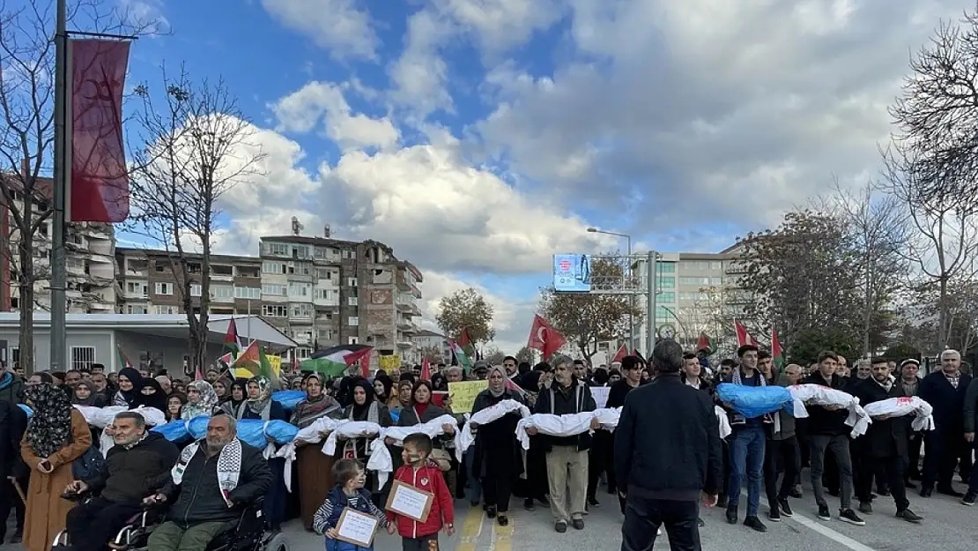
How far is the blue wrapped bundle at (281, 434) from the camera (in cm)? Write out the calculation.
Endpoints: (265, 431), (298, 431)
Actual size ≈ 36.4 cm
Size in the image = 298 − 265 = 33 px
Focal length ≈ 690 px
Depth = focal length × actual size / size in the image = 690 × 36.4 / 33 = 761.1 cm
